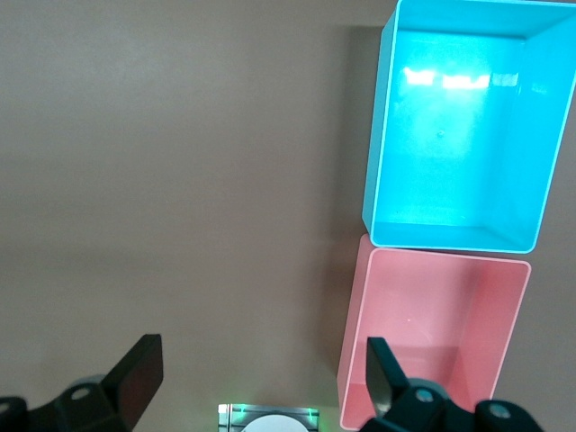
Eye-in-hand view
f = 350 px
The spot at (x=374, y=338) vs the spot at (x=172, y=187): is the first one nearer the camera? Yes.
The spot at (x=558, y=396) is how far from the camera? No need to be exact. 0.68 m.
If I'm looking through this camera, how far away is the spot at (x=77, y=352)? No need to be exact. 0.64 m.
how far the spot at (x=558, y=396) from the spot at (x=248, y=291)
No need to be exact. 0.64 m.
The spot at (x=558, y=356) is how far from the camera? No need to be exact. 0.66 m.
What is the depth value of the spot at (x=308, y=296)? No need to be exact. 0.62 m.
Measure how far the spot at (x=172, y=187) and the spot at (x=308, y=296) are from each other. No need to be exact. 0.30 m.
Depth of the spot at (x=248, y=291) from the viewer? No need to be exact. 0.62 m.
